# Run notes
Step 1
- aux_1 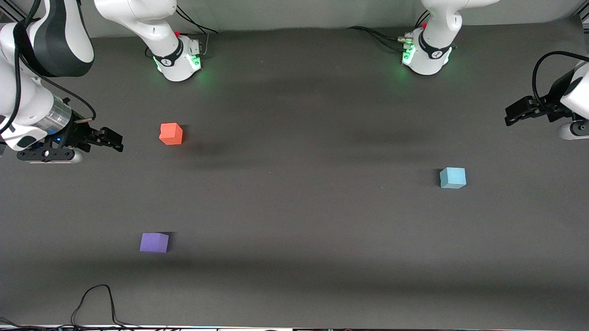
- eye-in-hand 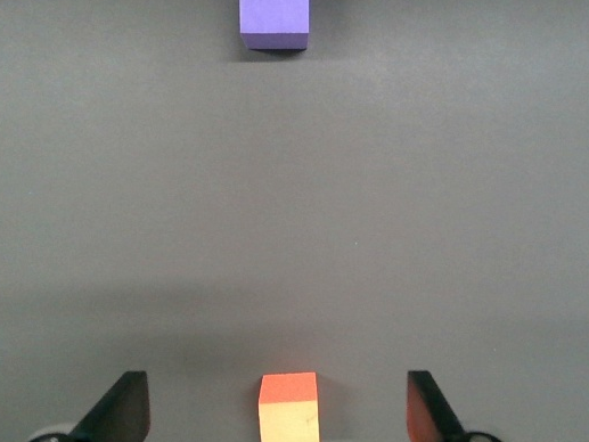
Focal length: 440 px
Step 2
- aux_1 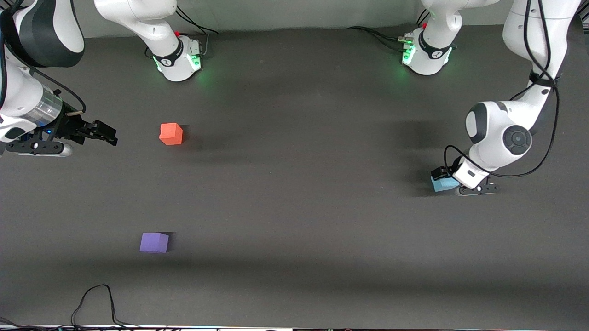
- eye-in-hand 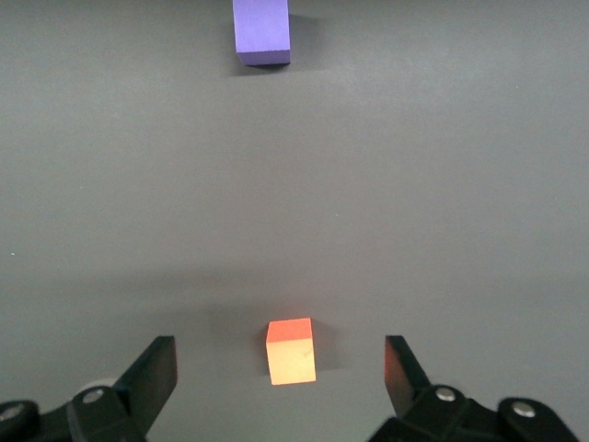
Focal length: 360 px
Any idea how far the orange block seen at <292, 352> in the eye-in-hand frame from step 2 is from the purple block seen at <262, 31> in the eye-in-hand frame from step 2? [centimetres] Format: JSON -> {"result_cm": 39.4}
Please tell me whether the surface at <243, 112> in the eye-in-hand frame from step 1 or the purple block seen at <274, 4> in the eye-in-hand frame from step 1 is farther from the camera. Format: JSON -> {"result": "surface at <243, 112> in the eye-in-hand frame from step 1"}
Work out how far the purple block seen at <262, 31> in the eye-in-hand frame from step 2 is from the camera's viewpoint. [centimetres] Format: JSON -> {"result_cm": 39.8}
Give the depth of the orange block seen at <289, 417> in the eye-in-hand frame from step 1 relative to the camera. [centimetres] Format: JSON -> {"result_cm": 44.8}
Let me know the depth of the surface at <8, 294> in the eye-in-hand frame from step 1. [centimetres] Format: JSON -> {"result_cm": 49.0}
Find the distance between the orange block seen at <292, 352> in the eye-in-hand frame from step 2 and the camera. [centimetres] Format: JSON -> {"result_cm": 46.9}
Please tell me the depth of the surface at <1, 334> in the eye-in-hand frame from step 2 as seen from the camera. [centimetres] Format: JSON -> {"result_cm": 52.5}
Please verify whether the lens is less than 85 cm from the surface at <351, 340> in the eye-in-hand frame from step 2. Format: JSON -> {"result": true}
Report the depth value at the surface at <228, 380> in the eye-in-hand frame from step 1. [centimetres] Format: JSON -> {"result_cm": 50.3}
